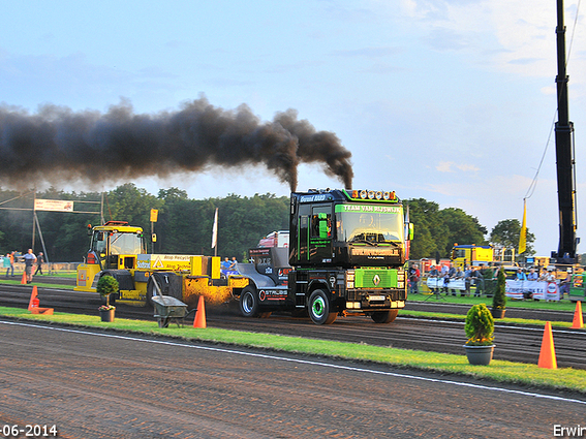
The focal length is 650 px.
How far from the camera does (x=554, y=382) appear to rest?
950 centimetres

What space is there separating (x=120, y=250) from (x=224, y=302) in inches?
267

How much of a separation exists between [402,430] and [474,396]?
2.24 meters

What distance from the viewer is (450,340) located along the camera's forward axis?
608 inches

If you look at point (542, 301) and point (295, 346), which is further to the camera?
point (542, 301)

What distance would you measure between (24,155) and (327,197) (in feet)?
42.3

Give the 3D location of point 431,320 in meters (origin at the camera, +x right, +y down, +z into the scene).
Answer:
(4.50, 3.29, 21.15)

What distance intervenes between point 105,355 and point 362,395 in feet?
17.9

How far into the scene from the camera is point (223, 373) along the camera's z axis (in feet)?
33.9

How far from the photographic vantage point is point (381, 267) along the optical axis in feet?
60.6

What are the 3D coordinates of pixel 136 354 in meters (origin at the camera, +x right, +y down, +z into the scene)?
(-2.90, 2.52, 12.22)

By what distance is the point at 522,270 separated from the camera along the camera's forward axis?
37619 mm

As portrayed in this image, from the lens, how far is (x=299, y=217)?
61.9ft

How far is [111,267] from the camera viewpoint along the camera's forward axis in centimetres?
2664

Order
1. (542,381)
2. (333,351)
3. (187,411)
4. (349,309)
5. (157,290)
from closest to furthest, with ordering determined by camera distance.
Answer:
1. (187,411)
2. (542,381)
3. (333,351)
4. (349,309)
5. (157,290)

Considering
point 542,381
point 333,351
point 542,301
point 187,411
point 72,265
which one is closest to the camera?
point 187,411

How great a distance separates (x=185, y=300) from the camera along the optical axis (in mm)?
22436

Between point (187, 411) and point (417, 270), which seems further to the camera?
point (417, 270)

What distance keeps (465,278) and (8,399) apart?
1147 inches

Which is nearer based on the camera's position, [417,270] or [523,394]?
[523,394]

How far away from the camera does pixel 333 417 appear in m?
7.53

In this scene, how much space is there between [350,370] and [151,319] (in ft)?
34.5

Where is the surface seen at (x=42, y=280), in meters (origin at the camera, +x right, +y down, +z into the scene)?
(-17.83, 4.35, 47.02)
